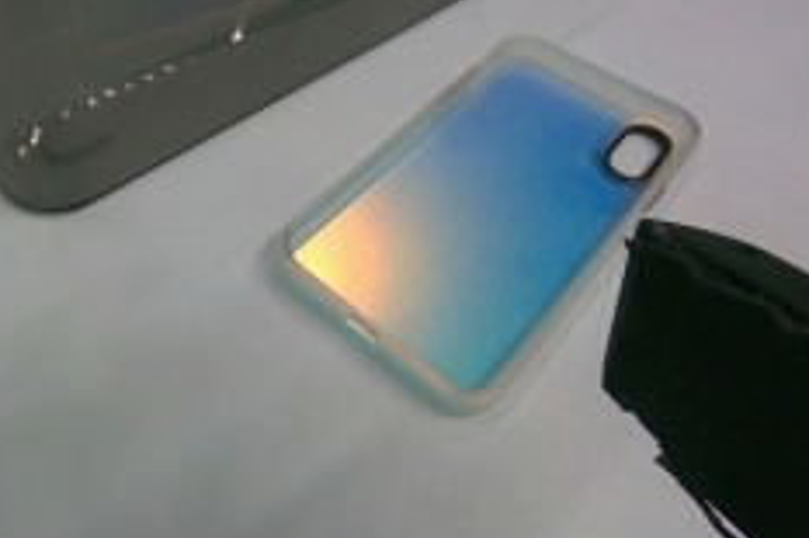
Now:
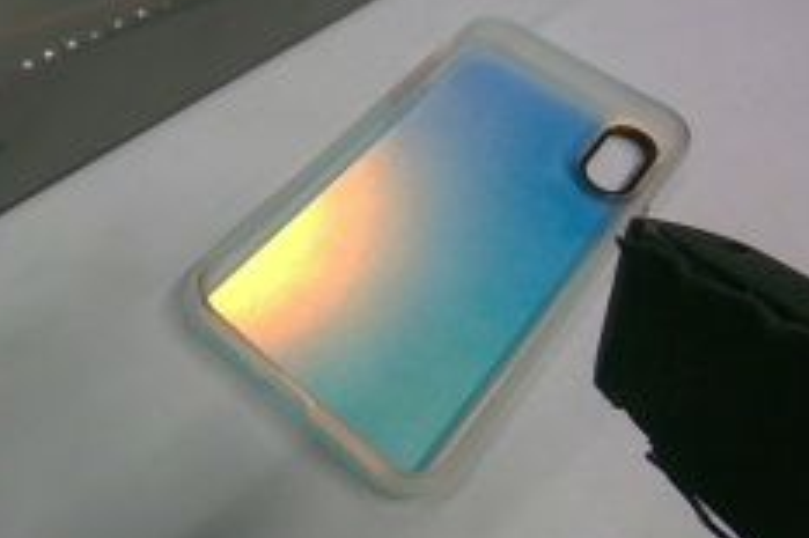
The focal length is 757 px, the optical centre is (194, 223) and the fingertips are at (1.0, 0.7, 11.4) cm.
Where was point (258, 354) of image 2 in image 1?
[336, 298]
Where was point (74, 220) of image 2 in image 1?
[174, 196]
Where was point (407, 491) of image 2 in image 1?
[466, 408]
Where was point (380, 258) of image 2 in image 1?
[433, 228]
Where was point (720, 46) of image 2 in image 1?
[727, 60]
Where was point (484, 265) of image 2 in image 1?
[523, 235]
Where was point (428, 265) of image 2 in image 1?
[474, 235]
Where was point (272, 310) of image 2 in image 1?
[345, 266]
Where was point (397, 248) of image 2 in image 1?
[447, 220]
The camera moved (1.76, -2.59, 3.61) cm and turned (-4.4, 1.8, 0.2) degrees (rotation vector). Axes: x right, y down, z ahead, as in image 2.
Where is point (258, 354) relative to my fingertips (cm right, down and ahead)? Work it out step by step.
Same point in image 1: (336, 298)
Lens distortion: small
Without the rotation = (336, 298) rotated by (4.4, -1.8, -0.2) degrees = (311, 239)
Disparity in y = 239 - 354 = -115 px
Pixels from centre = 239 - 223 = 16 px
Depth = (focal length * move down - pixels from centre * move ahead) / disparity = (757 * (-2.59) - 16 * 3.61) / (-115) = (-1960.63 - 57.76) / (-115) = -2018.39 / (-115) = 17.6 cm
Right of the camera = (x - centre x) * depth / focal length = (258 - 194) * 17.6 / 757 = 1.5 cm
Down from the camera = (y - centre y) * depth / focal length = (354 - 223) * 17.6 / 757 = 3.0 cm
Offset = (right, down, depth) - fingertips = (1.5, 3.0, 17.6) - (1.0, 0.7, 11.4) = (0.5, 2.3, 6.2) cm
If I closed now, would that point be between the fingertips? no
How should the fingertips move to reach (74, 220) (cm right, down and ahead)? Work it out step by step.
Same point in image 1: (174, 196)
Lens distortion: small
Without the rotation = (174, 196) rotated by (4.4, -1.8, -0.2) degrees = (150, 138)
Disparity in y = 138 - 220 = -82 px
Pixels from centre = 138 - 223 = -85 px
Depth = (focal length * move down - pixels from centre * move ahead) / disparity = (757 * (-2.59) - (-85) * 3.61) / (-82) = (-1960.63 - (-306.85)) / (-82) = -1653.78 / (-82) = 20.2 cm
Right of the camera = (x - centre x) * depth / focal length = (74 - 194) * 20.2 / 757 = -3.2 cm
Down from the camera = (y - centre y) * depth / focal length = (220 - 223) * 20.2 / 757 = -0.1 cm
Offset = (right, down, depth) - fingertips = (-3.2, -0.1, 20.2) - (1.0, 0.7, 11.4) = (-4.2, -0.8, 8.8) cm
If I closed now, would that point be between the fingertips? no
